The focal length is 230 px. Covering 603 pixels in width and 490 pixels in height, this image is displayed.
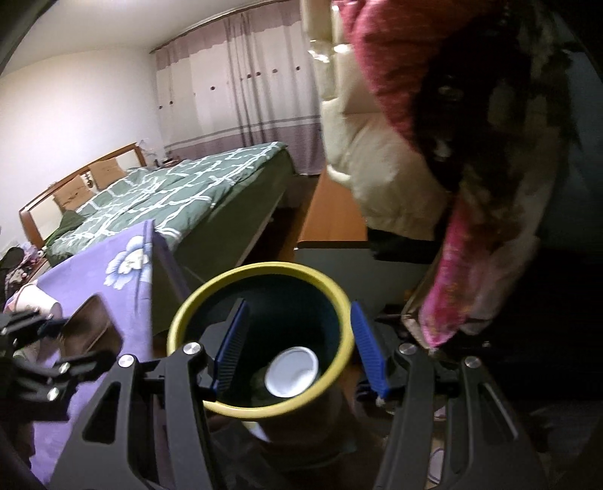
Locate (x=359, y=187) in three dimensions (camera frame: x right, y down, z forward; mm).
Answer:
(61, -60, 223)

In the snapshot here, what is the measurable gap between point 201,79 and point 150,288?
3338 mm

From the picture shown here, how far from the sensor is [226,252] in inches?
41.98

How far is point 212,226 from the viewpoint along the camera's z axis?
3.184 feet

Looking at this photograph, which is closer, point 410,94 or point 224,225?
point 410,94

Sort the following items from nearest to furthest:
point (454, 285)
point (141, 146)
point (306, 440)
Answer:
point (454, 285) < point (306, 440) < point (141, 146)

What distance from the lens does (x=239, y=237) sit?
1194 mm

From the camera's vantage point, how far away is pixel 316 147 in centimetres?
264.5

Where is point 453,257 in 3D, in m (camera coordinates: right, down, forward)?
(0.116, 0.008, 0.145)

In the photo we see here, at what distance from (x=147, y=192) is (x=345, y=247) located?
1509mm

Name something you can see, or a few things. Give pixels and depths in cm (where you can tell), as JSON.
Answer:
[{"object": "white cup", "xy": [292, 371], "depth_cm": 33.9}, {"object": "green bed", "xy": [188, 192]}, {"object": "bin", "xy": [263, 270], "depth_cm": 35.1}]

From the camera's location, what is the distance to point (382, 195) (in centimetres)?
20.4

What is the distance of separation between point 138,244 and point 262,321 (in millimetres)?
266

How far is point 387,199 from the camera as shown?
20.4 cm

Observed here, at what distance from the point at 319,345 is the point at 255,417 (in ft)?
0.69

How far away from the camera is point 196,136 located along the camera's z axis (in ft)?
9.30

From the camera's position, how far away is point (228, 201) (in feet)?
3.63

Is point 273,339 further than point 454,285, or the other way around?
point 273,339
